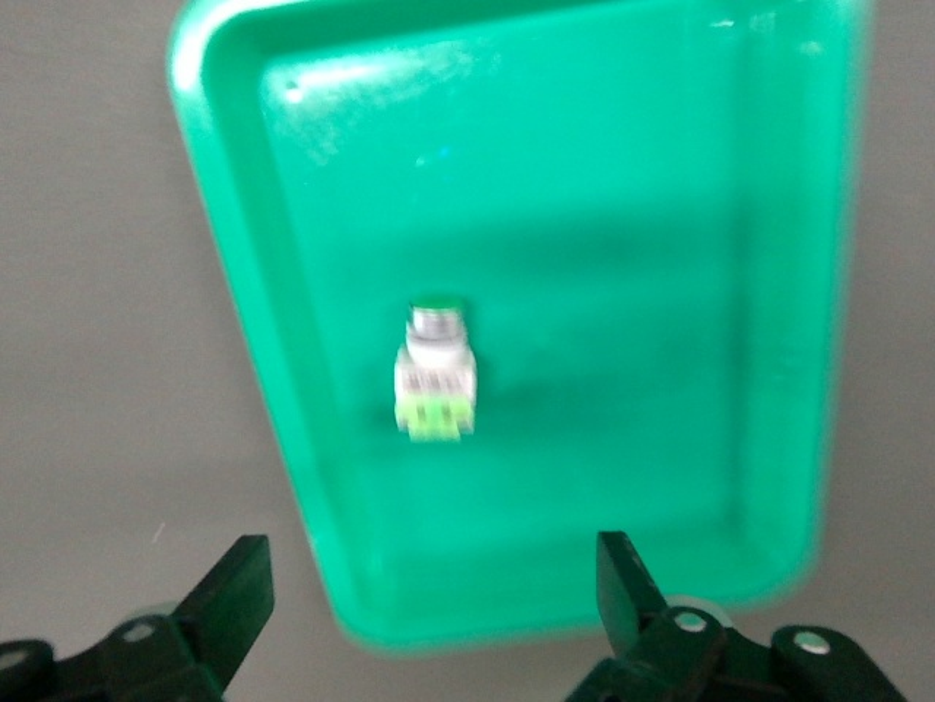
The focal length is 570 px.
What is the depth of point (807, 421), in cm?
27.1
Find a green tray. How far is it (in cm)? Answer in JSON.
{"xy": [618, 174], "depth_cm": 25.7}
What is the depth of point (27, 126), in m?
0.242
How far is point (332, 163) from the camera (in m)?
0.251
